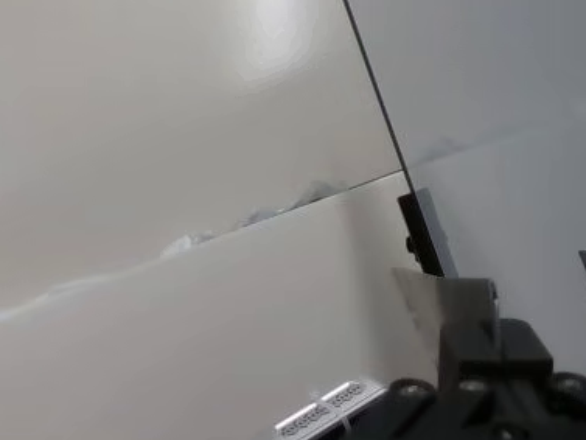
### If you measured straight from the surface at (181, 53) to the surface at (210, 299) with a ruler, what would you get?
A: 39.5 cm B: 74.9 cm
A

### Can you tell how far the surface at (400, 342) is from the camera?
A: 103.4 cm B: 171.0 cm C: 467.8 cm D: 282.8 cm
A

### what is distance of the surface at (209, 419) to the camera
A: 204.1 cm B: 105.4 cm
B

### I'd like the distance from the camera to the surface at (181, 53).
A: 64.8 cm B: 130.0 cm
B

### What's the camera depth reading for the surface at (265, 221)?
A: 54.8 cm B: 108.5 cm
B

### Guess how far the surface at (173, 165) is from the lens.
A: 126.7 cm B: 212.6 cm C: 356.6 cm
A

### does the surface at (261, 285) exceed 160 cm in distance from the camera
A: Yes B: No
B

